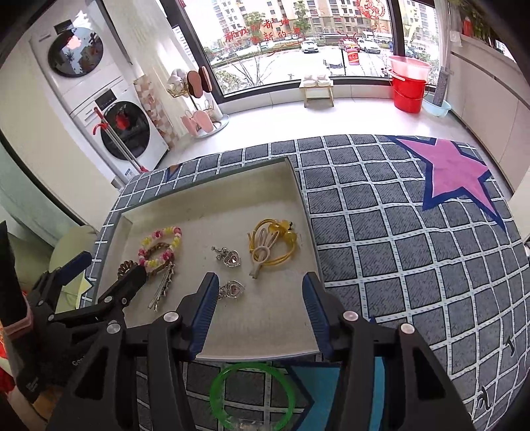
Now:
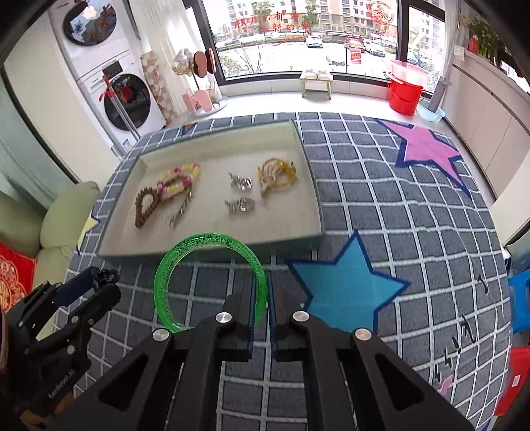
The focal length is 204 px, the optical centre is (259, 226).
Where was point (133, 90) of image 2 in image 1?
[130, 116]
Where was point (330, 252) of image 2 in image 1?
hidden
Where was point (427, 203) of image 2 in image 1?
[461, 258]
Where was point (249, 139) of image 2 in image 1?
[237, 189]
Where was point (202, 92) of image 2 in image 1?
[200, 113]
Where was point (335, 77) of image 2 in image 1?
[335, 81]
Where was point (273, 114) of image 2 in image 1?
[267, 146]
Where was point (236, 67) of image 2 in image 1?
[235, 81]
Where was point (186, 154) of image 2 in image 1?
[168, 211]
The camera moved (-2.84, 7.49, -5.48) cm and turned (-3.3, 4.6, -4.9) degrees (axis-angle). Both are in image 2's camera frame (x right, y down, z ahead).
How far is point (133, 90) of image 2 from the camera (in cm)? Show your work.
In image 1: (130, 116)
Lens distortion: too large to triangulate
Depth ≈ 112.5 cm
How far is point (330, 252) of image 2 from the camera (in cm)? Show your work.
In image 1: hidden, so can't triangulate
Depth ≈ 20.5 cm
